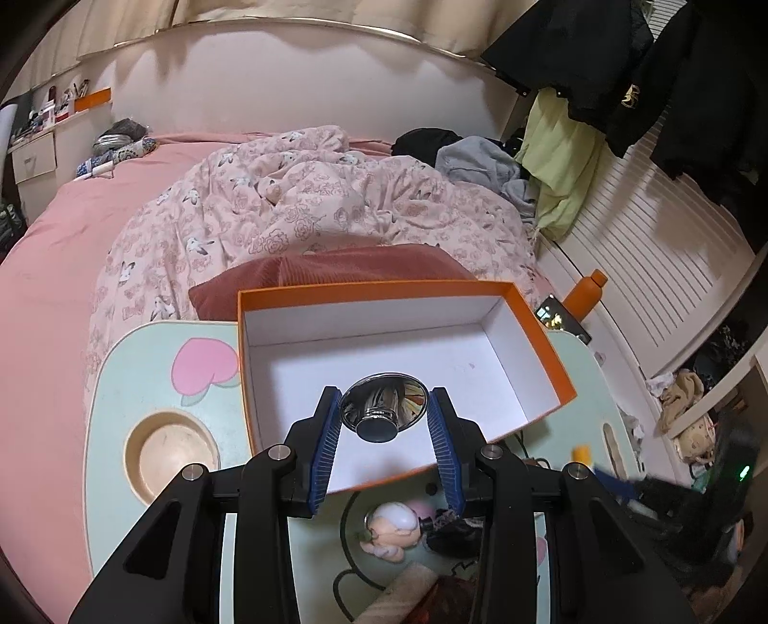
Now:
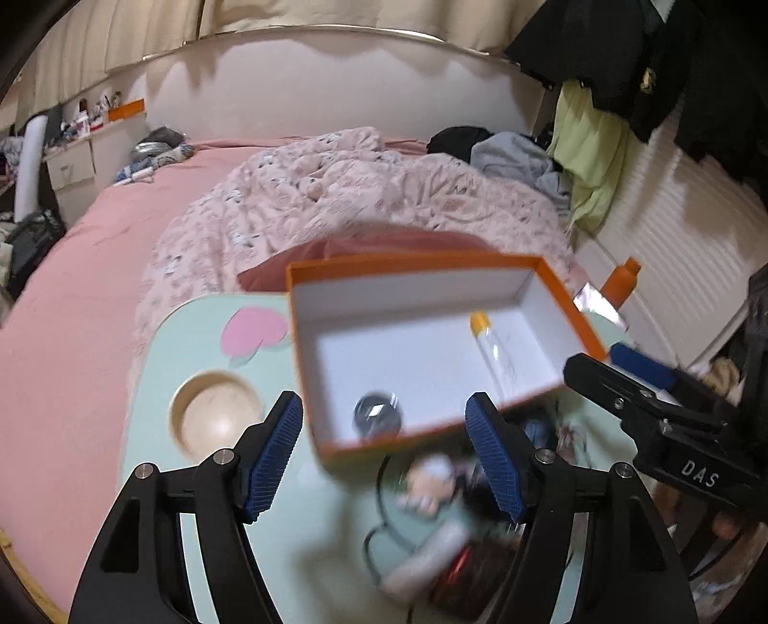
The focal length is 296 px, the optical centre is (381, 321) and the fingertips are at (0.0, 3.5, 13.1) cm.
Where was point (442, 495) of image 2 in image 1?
[407, 544]
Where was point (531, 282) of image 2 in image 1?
[499, 308]
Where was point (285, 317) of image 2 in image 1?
[236, 349]
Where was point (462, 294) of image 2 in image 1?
[425, 320]
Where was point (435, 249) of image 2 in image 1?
[397, 272]
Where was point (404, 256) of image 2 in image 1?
[364, 280]
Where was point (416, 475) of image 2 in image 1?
[380, 523]
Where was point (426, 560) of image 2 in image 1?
[395, 600]
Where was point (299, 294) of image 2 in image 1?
[250, 321]
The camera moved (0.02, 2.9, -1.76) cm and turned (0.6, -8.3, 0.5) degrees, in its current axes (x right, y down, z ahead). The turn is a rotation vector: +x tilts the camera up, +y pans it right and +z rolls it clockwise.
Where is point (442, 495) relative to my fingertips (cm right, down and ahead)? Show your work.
In image 1: (407, 544)
Lens distortion: too large to triangulate
Depth ≈ 15.4 cm
Right of the camera ≈ 3.7 cm
Down from the camera ≈ 10.5 cm
From the fingertips = (right, down, depth) − fingertips = (3.7, 10.5, 15.4) − (0.0, 3.5, 13.1) = (3.7, 7.0, 2.3) cm
Is that point where the fingertips would close? no
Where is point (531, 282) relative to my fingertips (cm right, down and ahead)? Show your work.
In image 1: (499, 308)
Lens distortion: too large to triangulate
Depth ≈ 28.0 cm
Right of the camera ≈ 15.7 cm
Down from the camera ≈ -4.2 cm
From the fingertips = (right, down, depth) − fingertips = (15.7, -4.2, 28.0) − (0.0, 3.5, 13.1) = (15.7, -7.7, 14.9) cm
Is that point where the fingertips would close? no
